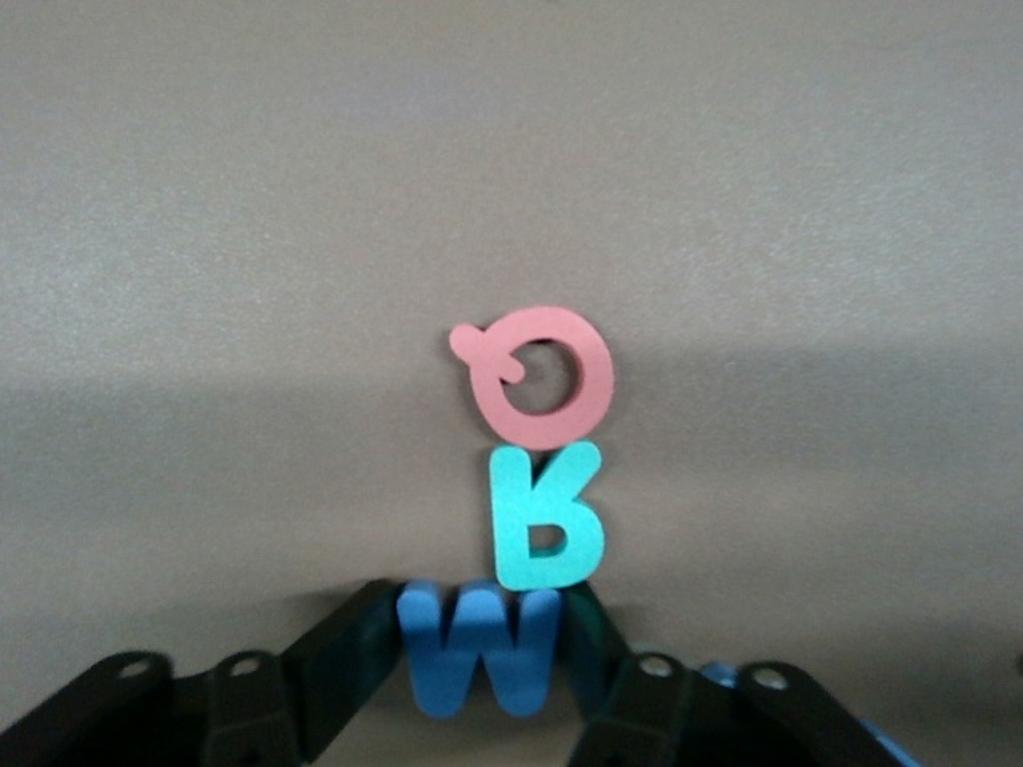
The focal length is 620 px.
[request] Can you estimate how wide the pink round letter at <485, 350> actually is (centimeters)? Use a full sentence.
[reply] To grasp the pink round letter at <485, 350>, the gripper must open about 3.2 centimeters.
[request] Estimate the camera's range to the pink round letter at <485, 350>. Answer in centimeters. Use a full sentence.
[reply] From where the picture was taken, the pink round letter at <485, 350> is about 13.9 centimeters away.
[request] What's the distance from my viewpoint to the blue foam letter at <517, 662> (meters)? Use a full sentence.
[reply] Seen from the camera, the blue foam letter at <517, 662> lies at a depth of 0.142 meters.
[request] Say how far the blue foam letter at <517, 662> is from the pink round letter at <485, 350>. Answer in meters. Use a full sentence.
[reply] Taking depth into account, the blue foam letter at <517, 662> and the pink round letter at <485, 350> are 0.072 meters apart.
